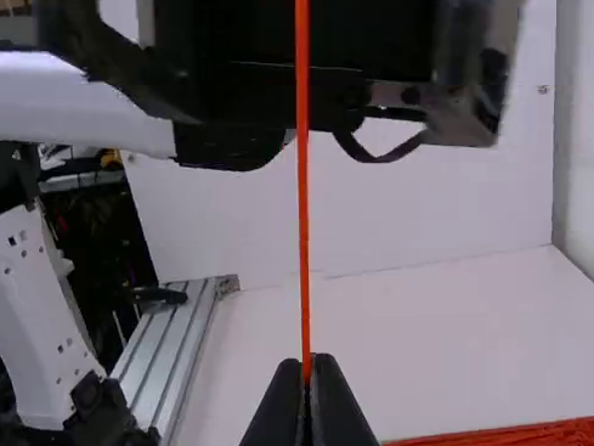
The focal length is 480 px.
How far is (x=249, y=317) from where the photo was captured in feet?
2.852

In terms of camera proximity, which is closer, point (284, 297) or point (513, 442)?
point (513, 442)

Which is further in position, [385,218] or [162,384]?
[385,218]

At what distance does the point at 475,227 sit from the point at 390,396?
408mm

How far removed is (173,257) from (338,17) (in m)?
0.841

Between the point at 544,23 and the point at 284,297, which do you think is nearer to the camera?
the point at 544,23

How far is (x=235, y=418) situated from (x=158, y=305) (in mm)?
309

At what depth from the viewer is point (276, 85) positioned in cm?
15.4

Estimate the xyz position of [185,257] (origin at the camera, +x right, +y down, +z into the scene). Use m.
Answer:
(-0.217, 0.066, 0.937)

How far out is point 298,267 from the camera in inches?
37.14

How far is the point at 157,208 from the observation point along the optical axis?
2.940ft

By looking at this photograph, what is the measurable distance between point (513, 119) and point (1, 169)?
30.39 inches

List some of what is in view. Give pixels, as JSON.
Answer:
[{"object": "cable tie", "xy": [303, 153]}]

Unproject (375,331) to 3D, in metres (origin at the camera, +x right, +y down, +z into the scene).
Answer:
(0.128, 0.175, 0.777)

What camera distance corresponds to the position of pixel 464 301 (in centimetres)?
80.5

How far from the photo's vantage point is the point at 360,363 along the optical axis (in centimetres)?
71.1

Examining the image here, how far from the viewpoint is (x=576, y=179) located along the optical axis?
0.824m

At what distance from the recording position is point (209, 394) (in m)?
0.705
